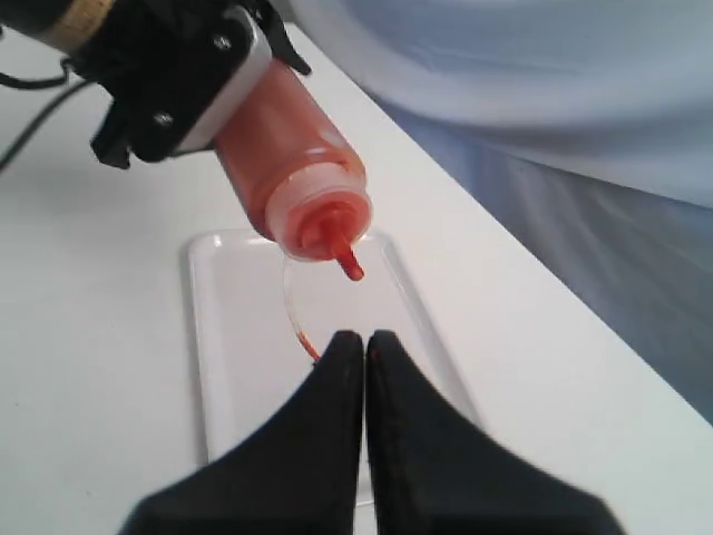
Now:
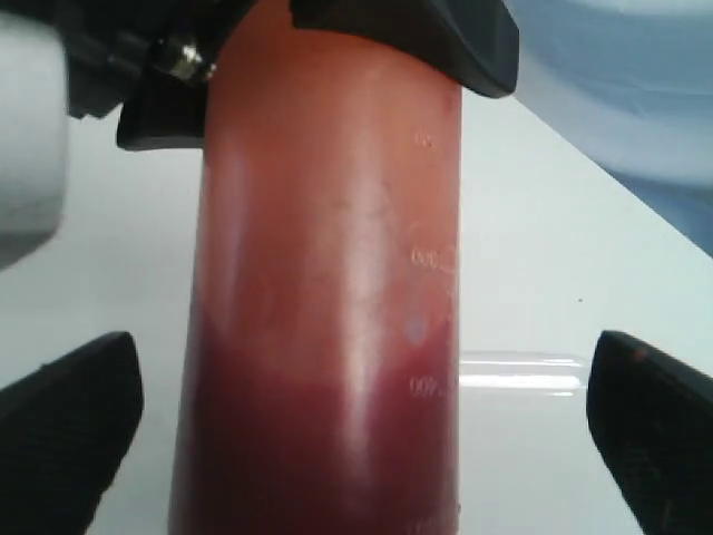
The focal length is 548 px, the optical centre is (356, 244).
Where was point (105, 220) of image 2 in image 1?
[56, 155]
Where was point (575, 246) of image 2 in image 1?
[373, 164]
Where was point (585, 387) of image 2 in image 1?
[373, 237]
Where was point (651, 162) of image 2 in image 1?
[442, 102]
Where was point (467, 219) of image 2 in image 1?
hidden
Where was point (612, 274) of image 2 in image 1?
[392, 179]
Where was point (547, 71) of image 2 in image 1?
[367, 25]
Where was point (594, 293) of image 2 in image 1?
[382, 190]
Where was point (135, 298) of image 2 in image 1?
[100, 204]
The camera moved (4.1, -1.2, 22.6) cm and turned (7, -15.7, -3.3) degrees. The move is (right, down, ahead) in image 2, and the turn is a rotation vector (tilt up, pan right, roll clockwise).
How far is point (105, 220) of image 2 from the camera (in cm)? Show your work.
Same point in image 1: (56, 155)
Lens distortion: small
With the camera's turn undone = (56, 155) rotated by (-7, 15.7, 3.3) degrees = (235, 217)
Disparity in x = 235 − 105 = 130 px
Pixels from centre = 235 − 356 = -121 px
Depth = (focal length × move right − pixels from centre × move ahead) ÷ disparity = (548 × 4.1 − (-121) × 22.6) ÷ 130 = (2246.8 − (-2734.6)) ÷ 130 = 4981.4 ÷ 130 = 38.3 cm
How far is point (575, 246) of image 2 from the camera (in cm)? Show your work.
Same point in image 1: (373, 164)
Lens distortion: small
With the camera's turn undone = (373, 164) rotated by (-7, 15.7, 3.3) degrees = (531, 235)
Disparity in x = 531 − 575 = -44 px
Pixels from centre = 531 − 356 = 175 px
Depth = (focal length × move right − pixels from centre × move ahead) ÷ disparity = (548 × 4.1 − 175 × 22.6) ÷ (-44) = (2246.8 − 3955) ÷ (-44) = -1708.2 ÷ (-44) = 38.8 cm
